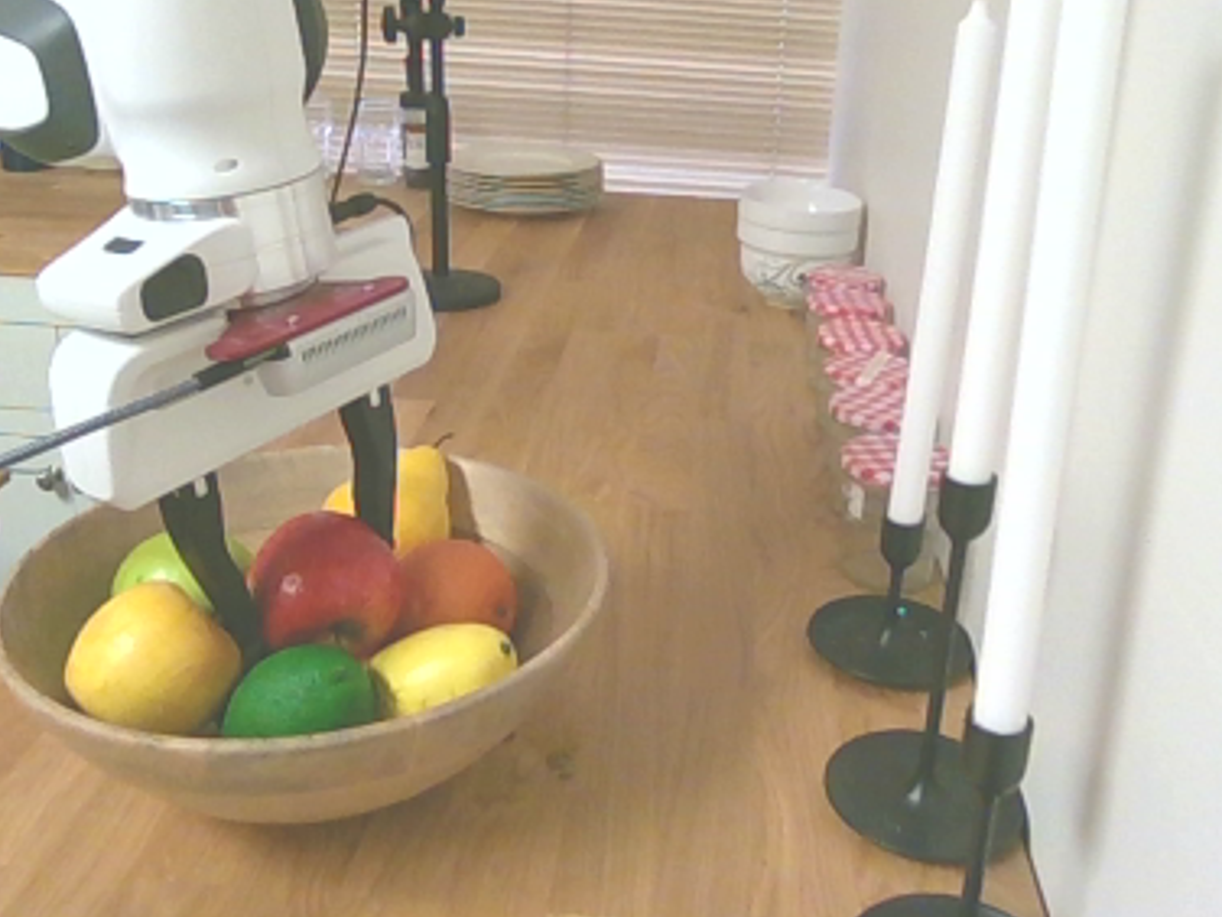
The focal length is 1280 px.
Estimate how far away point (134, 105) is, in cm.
53.5
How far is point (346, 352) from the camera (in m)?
0.634
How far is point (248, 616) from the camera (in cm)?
62.1
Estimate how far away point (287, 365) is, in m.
0.607
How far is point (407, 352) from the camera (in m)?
0.667
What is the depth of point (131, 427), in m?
0.547
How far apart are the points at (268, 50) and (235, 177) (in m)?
0.055
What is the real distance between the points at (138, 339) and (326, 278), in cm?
10.6
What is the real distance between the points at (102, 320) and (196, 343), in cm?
5.0
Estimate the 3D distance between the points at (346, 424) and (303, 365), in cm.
5.7
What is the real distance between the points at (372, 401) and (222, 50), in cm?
20.5
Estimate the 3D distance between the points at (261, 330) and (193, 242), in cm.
6.8
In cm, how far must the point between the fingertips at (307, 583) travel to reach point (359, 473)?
6.2
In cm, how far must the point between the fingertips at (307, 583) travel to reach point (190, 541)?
7.8
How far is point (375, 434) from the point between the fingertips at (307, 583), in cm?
8.4
